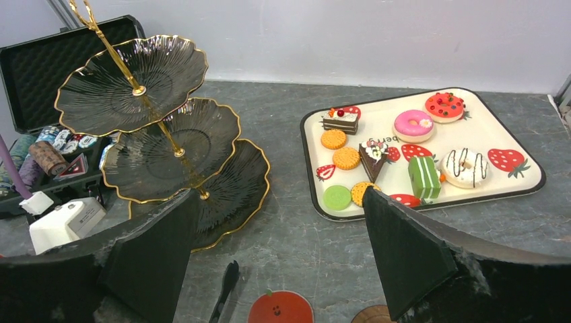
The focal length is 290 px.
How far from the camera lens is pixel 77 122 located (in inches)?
11.85

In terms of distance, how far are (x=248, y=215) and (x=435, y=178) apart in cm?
29.1

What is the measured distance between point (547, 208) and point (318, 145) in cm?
35.7

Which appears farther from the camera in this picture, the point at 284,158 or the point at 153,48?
the point at 284,158

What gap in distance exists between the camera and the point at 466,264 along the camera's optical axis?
0.067m

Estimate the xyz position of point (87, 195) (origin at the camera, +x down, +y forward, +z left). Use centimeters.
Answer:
(6.3, 55.4, 37.8)

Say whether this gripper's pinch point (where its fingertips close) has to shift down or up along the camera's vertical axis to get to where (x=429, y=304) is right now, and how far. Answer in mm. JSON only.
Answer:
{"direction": "down", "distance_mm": 25}

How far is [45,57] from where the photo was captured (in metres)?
0.690

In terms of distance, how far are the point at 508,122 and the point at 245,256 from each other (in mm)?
526

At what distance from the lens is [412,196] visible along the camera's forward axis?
18.01 inches

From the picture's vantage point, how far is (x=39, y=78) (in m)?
0.691

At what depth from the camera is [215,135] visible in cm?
43.3

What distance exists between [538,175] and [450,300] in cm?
49.3

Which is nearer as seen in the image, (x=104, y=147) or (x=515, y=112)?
(x=515, y=112)

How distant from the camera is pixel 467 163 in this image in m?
0.454

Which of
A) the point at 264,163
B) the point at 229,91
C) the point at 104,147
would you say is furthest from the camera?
the point at 229,91

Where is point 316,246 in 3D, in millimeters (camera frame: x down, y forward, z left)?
(125, 432, -49)

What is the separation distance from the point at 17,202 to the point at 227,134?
1.440 ft

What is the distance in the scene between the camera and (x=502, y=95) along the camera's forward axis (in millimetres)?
578

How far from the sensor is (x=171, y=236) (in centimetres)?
11.2

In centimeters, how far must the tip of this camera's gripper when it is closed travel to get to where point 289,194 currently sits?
35.3

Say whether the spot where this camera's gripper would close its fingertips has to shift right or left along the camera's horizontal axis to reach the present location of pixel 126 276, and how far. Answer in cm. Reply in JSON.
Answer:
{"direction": "left", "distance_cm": 4.3}

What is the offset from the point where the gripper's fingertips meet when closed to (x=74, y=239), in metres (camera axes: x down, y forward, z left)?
(0.057, 0.127, 0.199)

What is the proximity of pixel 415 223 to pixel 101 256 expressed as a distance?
0.092m

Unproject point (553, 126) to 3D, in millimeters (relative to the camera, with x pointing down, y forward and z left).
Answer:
(-63, 507, -472)

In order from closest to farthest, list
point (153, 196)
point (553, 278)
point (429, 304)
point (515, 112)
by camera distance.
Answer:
point (553, 278), point (429, 304), point (153, 196), point (515, 112)

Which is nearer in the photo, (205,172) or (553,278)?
(553,278)
